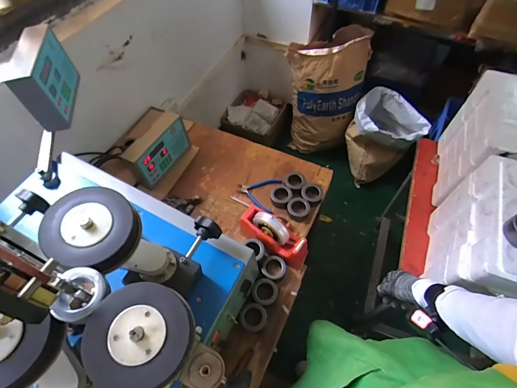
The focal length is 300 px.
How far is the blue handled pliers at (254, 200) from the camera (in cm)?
99.5
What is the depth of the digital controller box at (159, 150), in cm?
101.8
